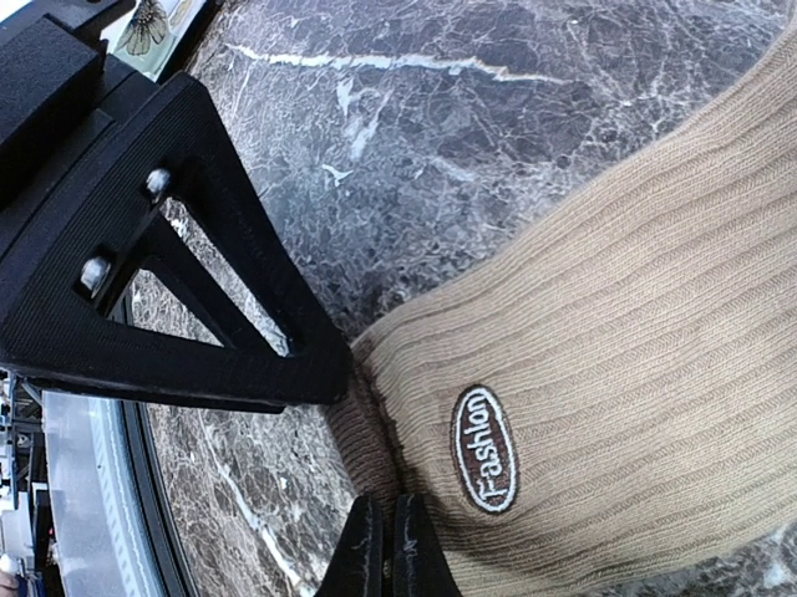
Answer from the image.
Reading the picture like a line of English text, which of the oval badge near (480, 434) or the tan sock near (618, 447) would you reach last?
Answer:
the tan sock
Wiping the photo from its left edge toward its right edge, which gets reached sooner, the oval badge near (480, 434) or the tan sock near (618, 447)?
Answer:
the oval badge
